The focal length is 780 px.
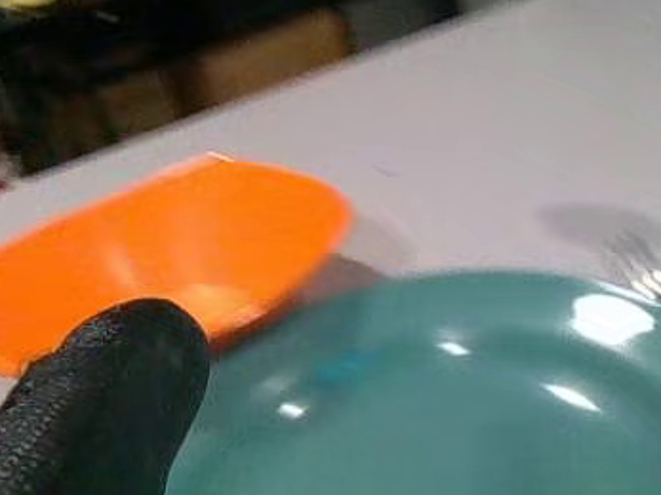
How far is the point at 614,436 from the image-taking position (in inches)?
9.80

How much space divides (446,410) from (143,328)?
0.702ft

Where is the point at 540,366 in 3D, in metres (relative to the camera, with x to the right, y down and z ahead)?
(0.078, 0.045, 0.282)

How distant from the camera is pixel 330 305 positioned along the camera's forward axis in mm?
318

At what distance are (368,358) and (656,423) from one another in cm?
11.1

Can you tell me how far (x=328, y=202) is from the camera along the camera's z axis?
14.21 inches

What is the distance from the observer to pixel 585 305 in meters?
0.283

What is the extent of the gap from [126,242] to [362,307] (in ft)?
0.535

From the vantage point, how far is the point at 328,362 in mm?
304

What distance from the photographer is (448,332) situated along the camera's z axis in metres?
0.302

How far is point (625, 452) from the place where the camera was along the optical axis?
24.2 cm

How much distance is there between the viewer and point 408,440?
274 millimetres

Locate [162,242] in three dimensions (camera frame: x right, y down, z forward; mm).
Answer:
(-90, -2, 422)

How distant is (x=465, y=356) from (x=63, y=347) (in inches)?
9.15

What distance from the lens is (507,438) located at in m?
0.264

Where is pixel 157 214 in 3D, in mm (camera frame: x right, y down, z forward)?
(-94, -17, 428)

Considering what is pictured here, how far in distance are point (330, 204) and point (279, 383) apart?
9.5cm
